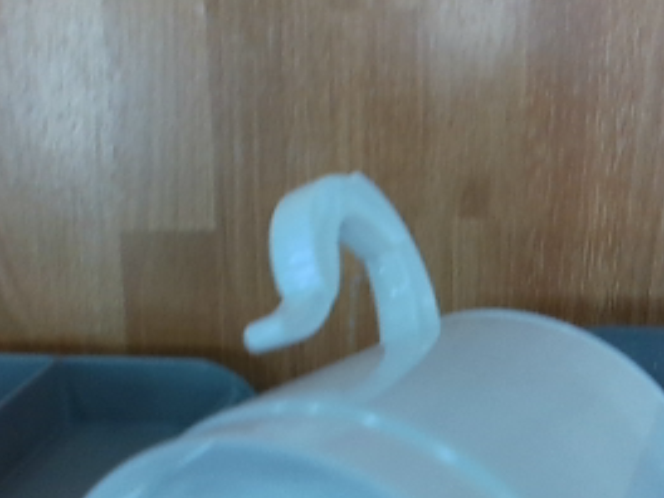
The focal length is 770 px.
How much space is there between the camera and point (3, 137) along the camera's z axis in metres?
0.21

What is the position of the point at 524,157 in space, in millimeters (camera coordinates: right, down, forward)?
(50, -24, 200)

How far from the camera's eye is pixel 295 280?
11.1 centimetres

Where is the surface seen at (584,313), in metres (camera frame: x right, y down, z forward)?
(0.068, 0.017, 0.209)

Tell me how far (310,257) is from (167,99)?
108mm

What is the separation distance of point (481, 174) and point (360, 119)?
3.5 cm

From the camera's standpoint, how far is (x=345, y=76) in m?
0.20

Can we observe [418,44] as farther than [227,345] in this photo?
No

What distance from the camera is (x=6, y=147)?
0.21m

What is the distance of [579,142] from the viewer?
0.652ft

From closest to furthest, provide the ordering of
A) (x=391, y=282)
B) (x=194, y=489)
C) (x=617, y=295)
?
(x=194, y=489) → (x=391, y=282) → (x=617, y=295)

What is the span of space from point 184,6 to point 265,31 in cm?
2.2

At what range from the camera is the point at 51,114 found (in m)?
0.21

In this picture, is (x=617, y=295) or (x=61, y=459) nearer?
(x=61, y=459)

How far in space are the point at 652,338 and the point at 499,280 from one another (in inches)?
1.59

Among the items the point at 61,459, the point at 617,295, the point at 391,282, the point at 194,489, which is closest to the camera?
the point at 194,489

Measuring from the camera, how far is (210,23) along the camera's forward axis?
0.650ft

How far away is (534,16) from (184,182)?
0.10 meters

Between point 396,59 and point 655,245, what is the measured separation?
0.08 meters

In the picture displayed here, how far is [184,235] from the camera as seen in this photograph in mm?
211

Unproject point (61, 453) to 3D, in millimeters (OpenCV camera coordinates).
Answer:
(-66, 50, 187)

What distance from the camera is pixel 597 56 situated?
19.4 cm

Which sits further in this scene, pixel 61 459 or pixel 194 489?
pixel 61 459
